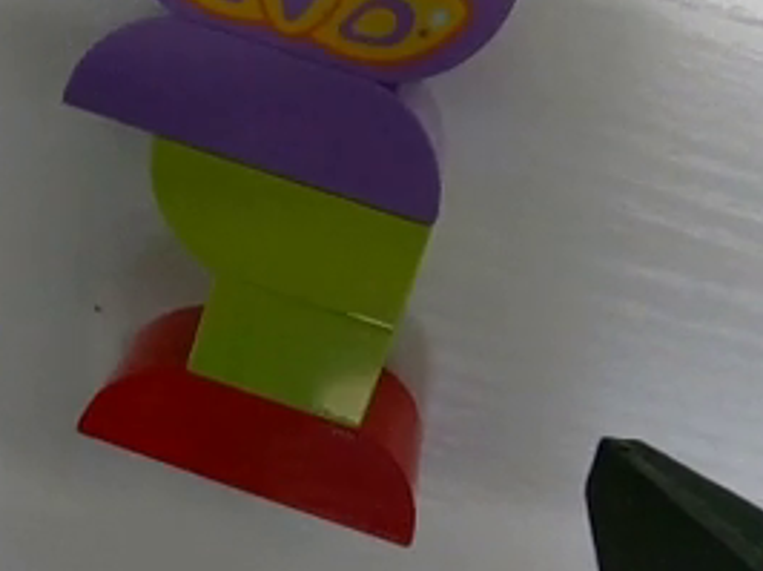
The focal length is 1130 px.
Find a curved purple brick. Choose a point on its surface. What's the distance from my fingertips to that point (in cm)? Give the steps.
Where the fingertips would meet: pixel (277, 456), depth ≈ 14.9 cm
Curved purple brick: pixel (193, 84), depth ≈ 17.7 cm
Ahead = object depth - fingertip depth = 17.7 - 14.9 = 2.8 cm
Right of the fingertips ≈ -1.4 cm
Down from the fingertips ≈ -5.4 cm
Distance = √(ahead² + right² + down²) = √(2.8² + (-1.4)² + (-5.4)²) = 6.2 cm
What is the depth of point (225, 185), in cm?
18.2
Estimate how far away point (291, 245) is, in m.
0.18
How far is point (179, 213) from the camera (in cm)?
18.6
